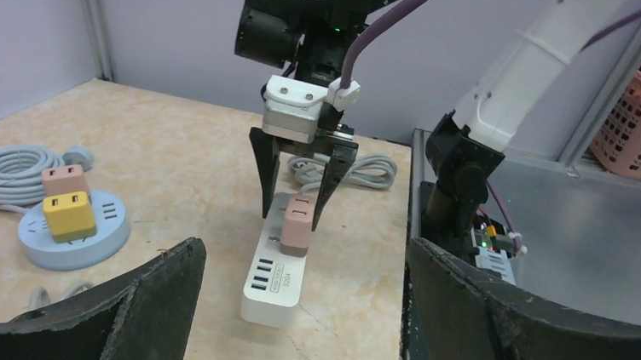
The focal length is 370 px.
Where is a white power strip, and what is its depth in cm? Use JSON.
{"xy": [273, 286], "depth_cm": 31.4}
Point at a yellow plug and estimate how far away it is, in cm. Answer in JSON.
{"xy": [66, 208], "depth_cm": 36.6}
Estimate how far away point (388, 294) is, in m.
0.418
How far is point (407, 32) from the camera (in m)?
0.678
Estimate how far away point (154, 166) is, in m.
0.568
